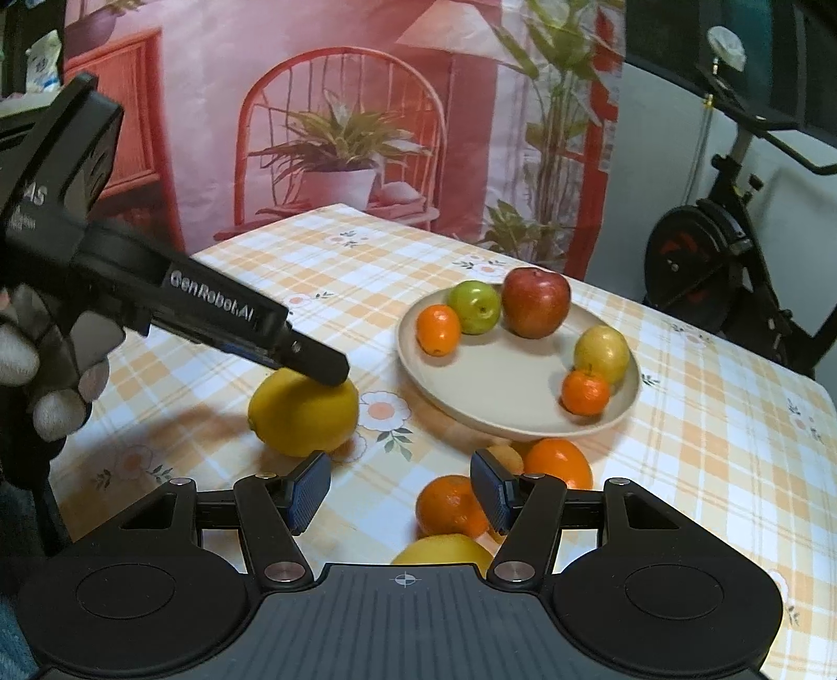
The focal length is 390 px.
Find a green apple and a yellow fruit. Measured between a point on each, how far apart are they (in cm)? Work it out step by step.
Green apple: pixel (475, 301), depth ≈ 30.8 cm
Yellow fruit: pixel (294, 414), depth ≈ 19.8 cm
Offset in the image plane ≈ 13.9 cm
Depth offset = 30.8 - 19.8 = 11.0 cm
Total distance = sqrt(offset in the image plane^2 + depth offset^2) = sqrt(13.9^2 + 11.0^2) = 17.7 cm
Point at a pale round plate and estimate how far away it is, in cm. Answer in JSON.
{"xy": [501, 381], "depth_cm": 28.8}
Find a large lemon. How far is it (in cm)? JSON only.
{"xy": [602, 350], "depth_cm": 26.3}
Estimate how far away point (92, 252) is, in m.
0.094
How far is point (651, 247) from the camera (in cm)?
121.6
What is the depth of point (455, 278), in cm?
43.4
